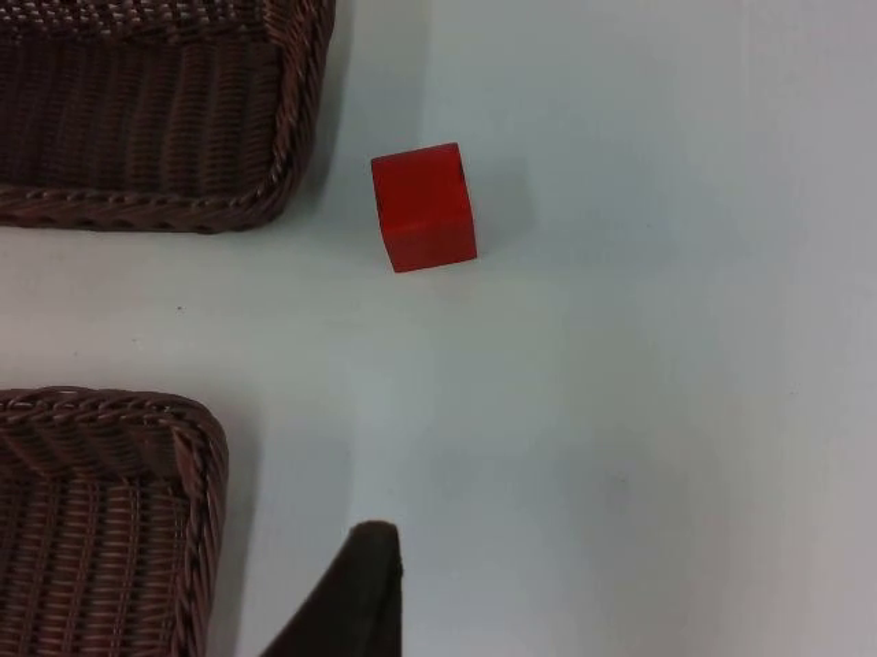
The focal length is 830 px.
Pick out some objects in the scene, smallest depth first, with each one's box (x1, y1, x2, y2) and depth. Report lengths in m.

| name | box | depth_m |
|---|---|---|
| brown wicker basket | [0, 389, 227, 657] | 0.441 |
| red cube | [371, 144, 477, 272] | 0.441 |
| brown wicker basket | [0, 0, 334, 233] | 0.526 |

